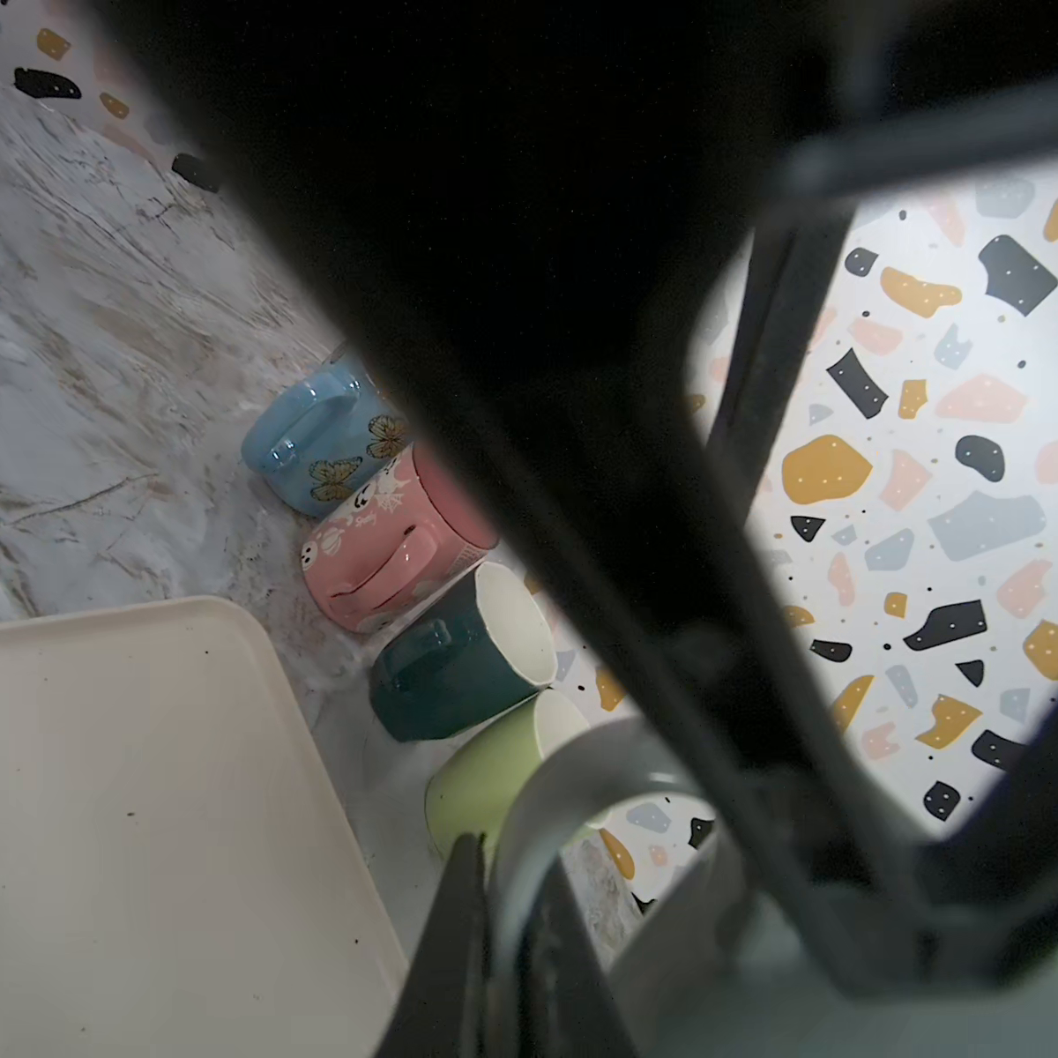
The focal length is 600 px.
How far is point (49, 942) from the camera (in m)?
0.21
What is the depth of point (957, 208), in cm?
46.7
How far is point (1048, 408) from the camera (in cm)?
45.1
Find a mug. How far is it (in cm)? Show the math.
Pixel: (473, 659)
Endpoints: (424, 612), (496, 714)
Apparent span = √((496 − 424)² + (714 − 612)²) = 125 px
True span ≈ 7.4 cm
Distance from the camera = focal length × true span ÷ apparent span = 600 × 7.4 ÷ 125 = 35.5 cm
